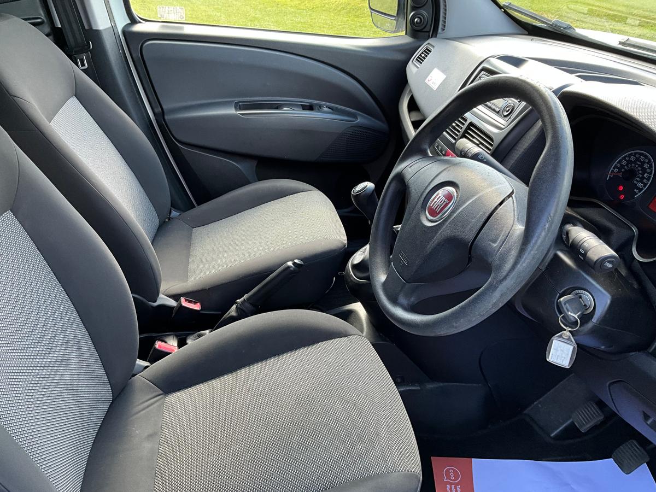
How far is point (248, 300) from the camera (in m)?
1.192
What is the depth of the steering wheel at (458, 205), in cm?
78.7
